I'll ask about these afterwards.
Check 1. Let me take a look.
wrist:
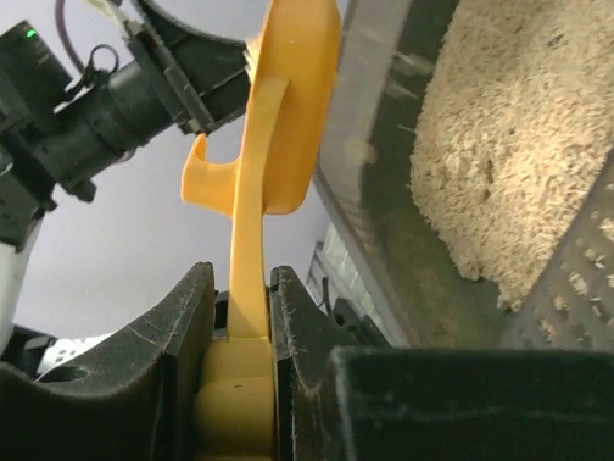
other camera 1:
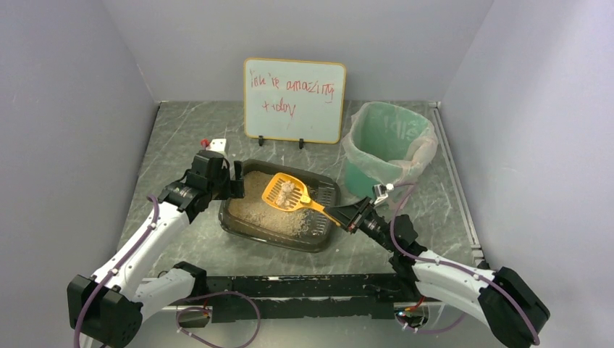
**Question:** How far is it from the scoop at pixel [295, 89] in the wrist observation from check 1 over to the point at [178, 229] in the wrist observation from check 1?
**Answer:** 63.6 cm

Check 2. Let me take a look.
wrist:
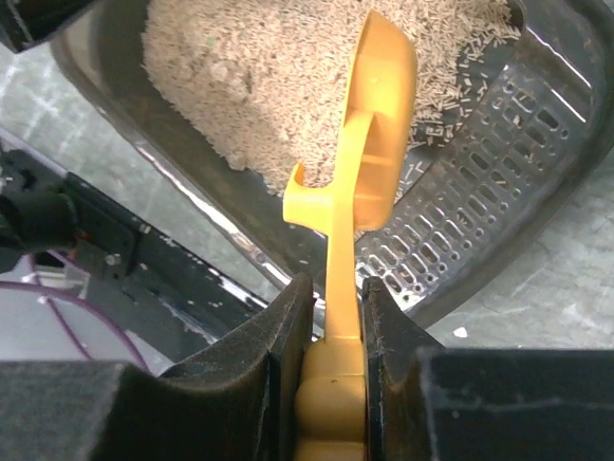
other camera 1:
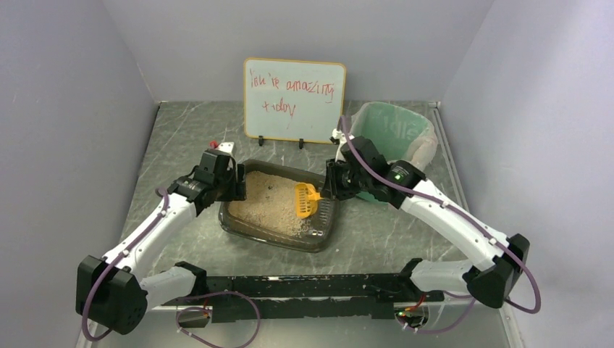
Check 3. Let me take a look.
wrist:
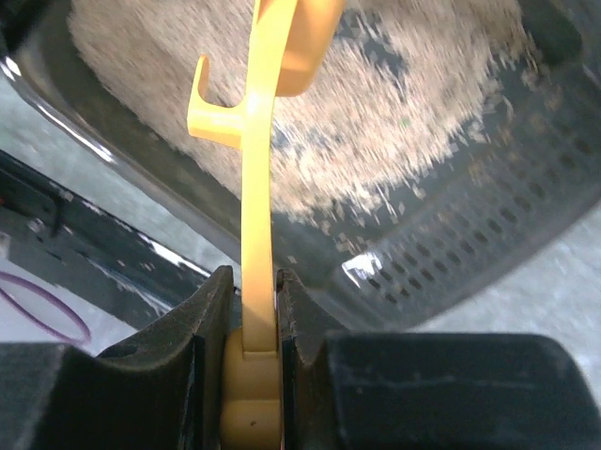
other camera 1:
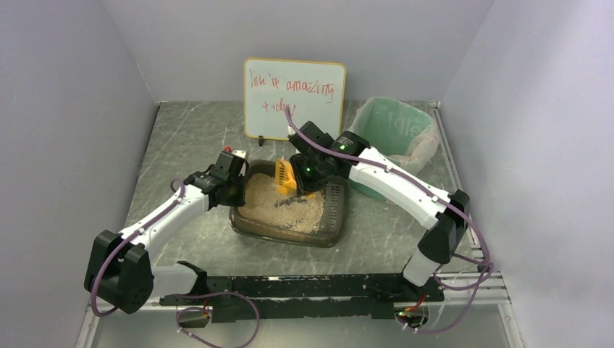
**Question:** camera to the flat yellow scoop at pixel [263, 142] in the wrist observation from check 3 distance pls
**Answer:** 10.8 cm

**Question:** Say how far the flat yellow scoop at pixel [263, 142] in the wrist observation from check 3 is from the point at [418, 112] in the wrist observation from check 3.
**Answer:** 21.9 cm

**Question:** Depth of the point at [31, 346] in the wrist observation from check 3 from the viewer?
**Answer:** 3.3 cm

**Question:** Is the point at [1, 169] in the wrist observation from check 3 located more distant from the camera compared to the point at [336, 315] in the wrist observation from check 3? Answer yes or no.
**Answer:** yes

